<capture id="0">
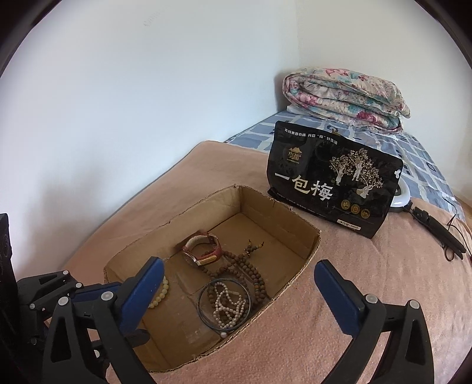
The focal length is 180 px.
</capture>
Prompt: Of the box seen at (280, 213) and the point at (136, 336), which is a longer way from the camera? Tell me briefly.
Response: Farther: the box seen at (280, 213)

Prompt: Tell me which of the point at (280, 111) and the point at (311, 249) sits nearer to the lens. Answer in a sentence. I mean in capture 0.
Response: The point at (311, 249) is the nearer one.

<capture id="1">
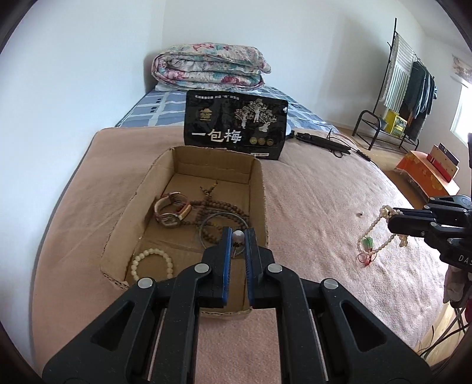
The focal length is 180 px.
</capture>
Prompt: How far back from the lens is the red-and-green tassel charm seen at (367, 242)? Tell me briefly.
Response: Close to 0.276 metres.

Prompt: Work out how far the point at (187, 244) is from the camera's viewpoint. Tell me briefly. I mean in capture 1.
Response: About 0.237 metres from the camera.

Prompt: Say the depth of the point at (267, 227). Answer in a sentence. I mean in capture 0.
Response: Its depth is about 0.291 metres.

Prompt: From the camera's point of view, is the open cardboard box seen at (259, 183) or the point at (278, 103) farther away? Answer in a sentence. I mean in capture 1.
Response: The point at (278, 103) is deeper.

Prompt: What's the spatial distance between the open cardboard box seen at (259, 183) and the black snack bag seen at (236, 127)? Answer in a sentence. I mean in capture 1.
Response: My estimate is 0.177 metres.

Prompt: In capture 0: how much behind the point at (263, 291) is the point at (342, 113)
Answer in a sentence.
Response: The point at (342, 113) is farther by 0.551 metres.

